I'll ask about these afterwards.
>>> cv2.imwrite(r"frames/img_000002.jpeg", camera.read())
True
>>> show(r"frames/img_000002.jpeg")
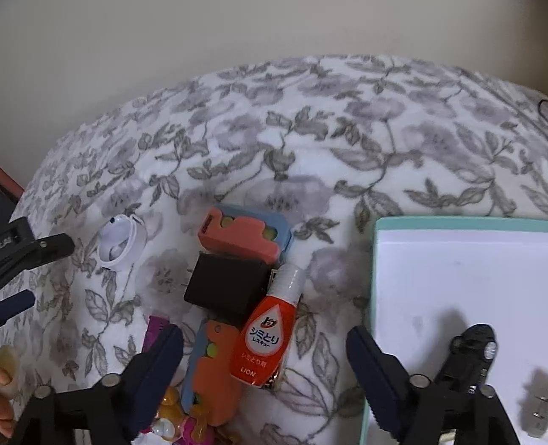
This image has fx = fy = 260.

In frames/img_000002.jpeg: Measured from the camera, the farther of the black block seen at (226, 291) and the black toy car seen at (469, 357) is the black block.
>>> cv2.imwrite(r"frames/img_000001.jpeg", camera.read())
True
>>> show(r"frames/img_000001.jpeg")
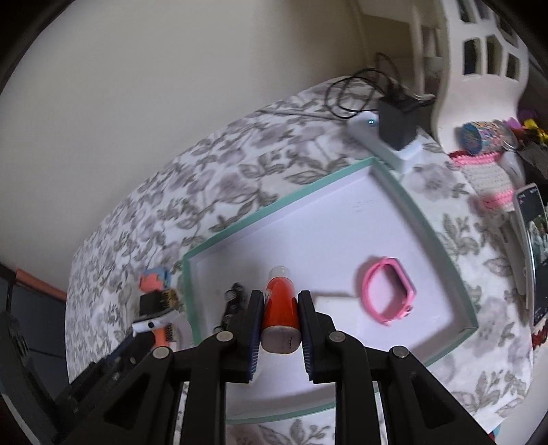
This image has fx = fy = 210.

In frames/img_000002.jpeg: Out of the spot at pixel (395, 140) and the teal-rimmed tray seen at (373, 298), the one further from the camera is the spot at pixel (395, 140).
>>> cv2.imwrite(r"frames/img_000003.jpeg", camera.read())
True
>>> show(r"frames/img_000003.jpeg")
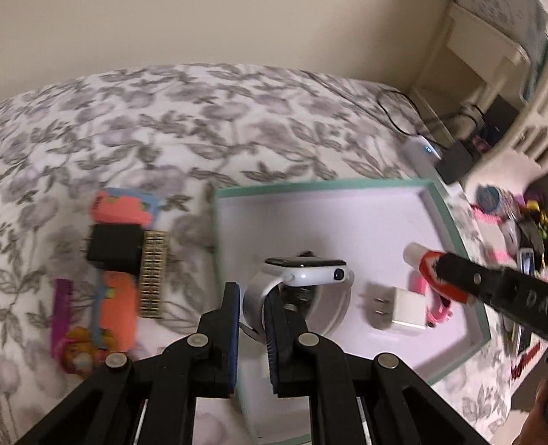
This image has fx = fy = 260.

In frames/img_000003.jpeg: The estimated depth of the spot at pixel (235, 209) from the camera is 0.27 m.
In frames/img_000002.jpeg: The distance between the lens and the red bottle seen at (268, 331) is 0.14 m.
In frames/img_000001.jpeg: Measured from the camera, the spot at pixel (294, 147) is 0.32 m away.
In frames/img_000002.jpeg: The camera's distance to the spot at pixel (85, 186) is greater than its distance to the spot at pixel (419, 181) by 0.15 m.
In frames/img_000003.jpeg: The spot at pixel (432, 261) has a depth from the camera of 0.16 m.
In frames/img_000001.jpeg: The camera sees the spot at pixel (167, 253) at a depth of 0.34 m.
